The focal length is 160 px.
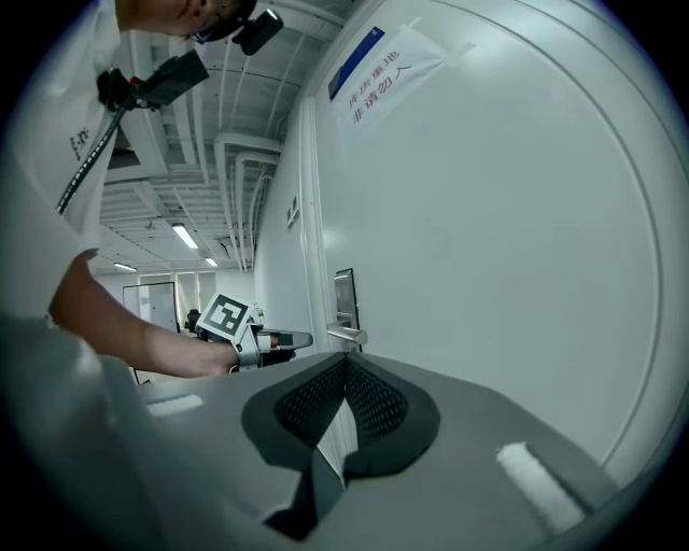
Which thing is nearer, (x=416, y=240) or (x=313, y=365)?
(x=313, y=365)

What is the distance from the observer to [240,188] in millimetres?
1380

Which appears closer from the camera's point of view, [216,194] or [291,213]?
[291,213]

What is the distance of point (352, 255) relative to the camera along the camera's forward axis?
35.0cm

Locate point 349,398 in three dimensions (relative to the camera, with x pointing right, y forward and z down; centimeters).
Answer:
(0.2, 9.4, 8.5)

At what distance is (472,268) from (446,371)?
0.458 feet

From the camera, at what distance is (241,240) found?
2677 mm

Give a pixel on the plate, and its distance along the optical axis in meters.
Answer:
[346,299], 0.367 meters

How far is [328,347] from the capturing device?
0.452 m

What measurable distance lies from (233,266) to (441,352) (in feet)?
17.310

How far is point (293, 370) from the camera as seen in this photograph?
0.078m

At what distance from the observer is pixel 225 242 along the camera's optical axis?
3.095 meters

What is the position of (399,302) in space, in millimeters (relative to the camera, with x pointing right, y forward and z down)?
(86, 247, 47)

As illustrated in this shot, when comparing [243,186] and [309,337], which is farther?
[243,186]

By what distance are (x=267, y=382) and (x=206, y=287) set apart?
18.679ft

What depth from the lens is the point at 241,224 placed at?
2.123m

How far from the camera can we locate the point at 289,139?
2.821ft

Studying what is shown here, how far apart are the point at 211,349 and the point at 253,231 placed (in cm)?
289.3
